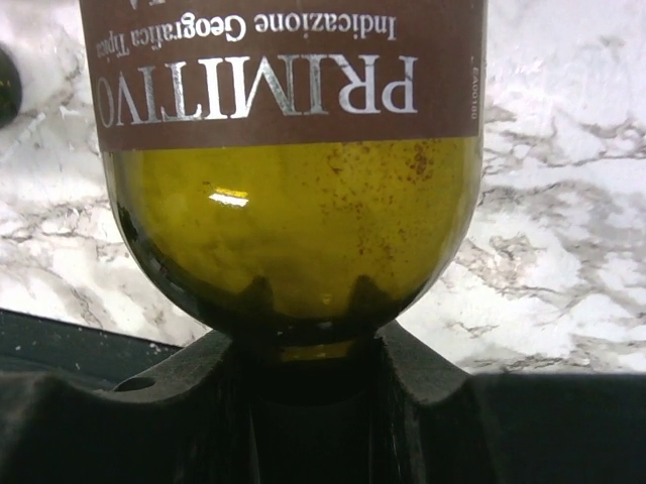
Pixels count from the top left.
The depth of pixel (245, 420) is 10.6 cm.
From the look of it, pixel (524, 90) is 27.0 cm from the camera.
The distance from the camera to pixel (538, 138) is 27.5 cm.
The distance between the lens and pixel (562, 322) is 29.6 cm.
Pixel (447, 68) sits 7.5 cm from the camera.
Going straight from pixel (245, 420) to pixel (447, 68) covers 8.9 cm.
